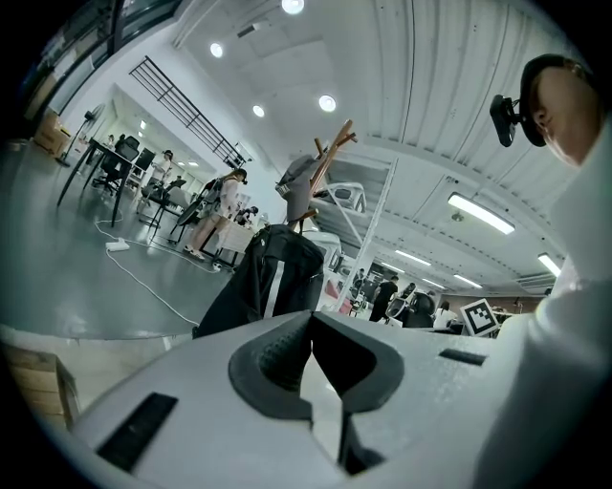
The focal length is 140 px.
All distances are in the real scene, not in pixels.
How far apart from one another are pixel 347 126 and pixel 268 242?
66.6cm

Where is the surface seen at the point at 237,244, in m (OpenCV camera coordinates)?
(-1.111, 0.057, 2.142)

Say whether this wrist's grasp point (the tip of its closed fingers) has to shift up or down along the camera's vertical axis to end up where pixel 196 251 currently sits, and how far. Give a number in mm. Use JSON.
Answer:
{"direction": "down", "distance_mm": 100}

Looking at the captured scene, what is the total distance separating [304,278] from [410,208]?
321.2cm

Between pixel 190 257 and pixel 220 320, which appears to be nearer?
pixel 220 320

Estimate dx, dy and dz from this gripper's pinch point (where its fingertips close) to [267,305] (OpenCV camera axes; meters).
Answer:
(-0.131, 0.140, 0.297)

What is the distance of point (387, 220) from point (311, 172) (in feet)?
10.946

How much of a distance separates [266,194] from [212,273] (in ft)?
13.405

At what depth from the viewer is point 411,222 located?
298.9cm

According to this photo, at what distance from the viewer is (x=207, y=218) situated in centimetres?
180.9

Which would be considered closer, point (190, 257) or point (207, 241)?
point (190, 257)

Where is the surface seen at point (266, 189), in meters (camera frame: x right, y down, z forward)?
(-1.610, -2.001, 5.267)

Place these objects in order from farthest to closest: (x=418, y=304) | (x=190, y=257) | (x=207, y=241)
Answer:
(x=207, y=241) → (x=190, y=257) → (x=418, y=304)

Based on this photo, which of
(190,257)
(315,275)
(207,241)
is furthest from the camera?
(207,241)

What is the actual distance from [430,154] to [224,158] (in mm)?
6742

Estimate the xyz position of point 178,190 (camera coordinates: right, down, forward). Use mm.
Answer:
(-2149, -845, 1841)

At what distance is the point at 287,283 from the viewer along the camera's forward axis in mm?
439

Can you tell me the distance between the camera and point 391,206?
117.09 inches

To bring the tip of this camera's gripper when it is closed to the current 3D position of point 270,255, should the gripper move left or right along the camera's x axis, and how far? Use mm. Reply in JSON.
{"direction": "left", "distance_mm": 109}

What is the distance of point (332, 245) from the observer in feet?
3.064

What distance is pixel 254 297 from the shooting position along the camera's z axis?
0.308 meters

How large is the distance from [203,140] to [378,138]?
5889 millimetres

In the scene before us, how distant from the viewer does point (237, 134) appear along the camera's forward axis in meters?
4.971

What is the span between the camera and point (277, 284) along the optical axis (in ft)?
1.436

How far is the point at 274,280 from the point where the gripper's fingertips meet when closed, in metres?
0.355

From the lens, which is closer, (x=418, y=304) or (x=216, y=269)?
(x=418, y=304)

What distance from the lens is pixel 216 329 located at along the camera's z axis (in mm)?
279
